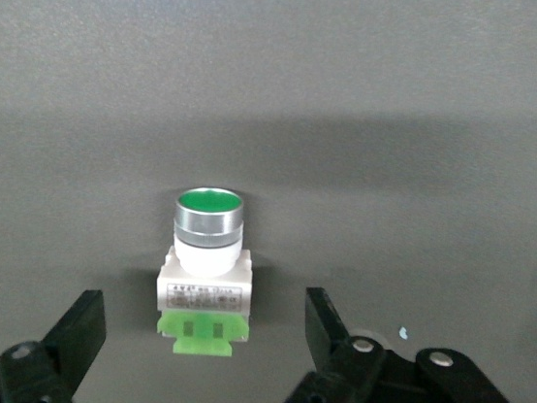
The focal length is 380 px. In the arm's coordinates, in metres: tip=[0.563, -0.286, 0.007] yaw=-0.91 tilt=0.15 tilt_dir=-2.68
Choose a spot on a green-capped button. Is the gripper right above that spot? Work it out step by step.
Green-capped button: pixel (204, 273)
Where the gripper would land: (206, 316)
Error right in the image: about 0.002 m
Error up in the image: about 0.027 m
Image right, in the arm's axes = (cos(yaw), sin(yaw)) = (cos(-0.91), sin(-0.91)) = (0.614, -0.790)
Image up, in the arm's axes = (-sin(yaw), cos(yaw)) = (0.790, 0.614)
Move = error right * image right + error up * image up = 0.002 * (0.614, -0.790) + 0.027 * (0.790, 0.614) = (0.023, 0.015) m
Goal = tip + move = (0.563, -0.286) + (0.023, 0.015) = (0.586, -0.271) m
Length of the move = sqrt(0.023^2 + 0.015^2) = 0.027 m
Lined up (within 0.02 m)? 0.027 >= 0.02, so no
